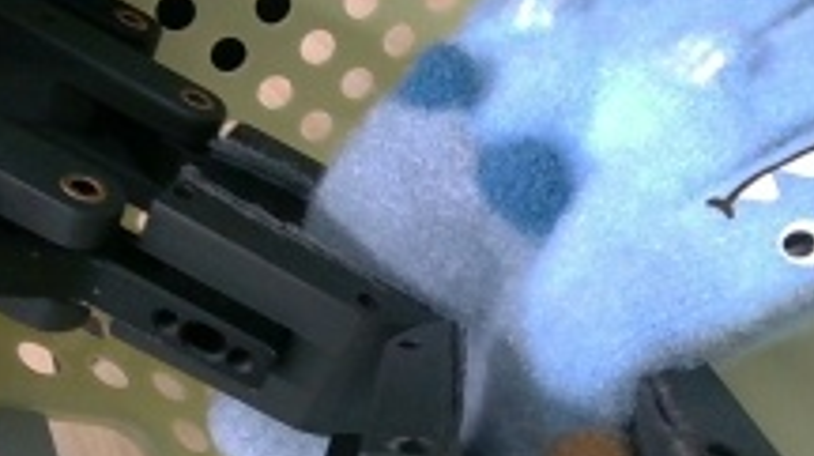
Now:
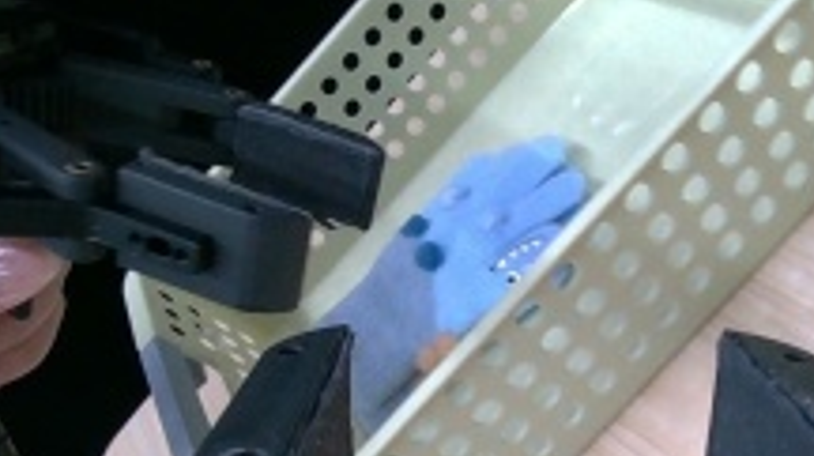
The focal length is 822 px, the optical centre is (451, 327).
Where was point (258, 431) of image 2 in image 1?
on the gripper
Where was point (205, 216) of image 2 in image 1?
moved
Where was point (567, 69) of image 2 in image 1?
out of view
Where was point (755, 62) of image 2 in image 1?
out of view
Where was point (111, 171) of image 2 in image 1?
moved
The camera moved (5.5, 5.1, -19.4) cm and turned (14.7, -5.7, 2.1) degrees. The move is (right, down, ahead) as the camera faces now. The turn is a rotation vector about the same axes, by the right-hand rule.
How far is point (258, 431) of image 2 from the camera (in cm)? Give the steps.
Same point in image 1: it moves with the camera, so can't triangulate
Depth by eye ~ 7.7 cm
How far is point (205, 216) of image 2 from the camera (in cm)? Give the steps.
Same point in image 1: it moved, so can't triangulate
Depth by eye ~ 16.3 cm
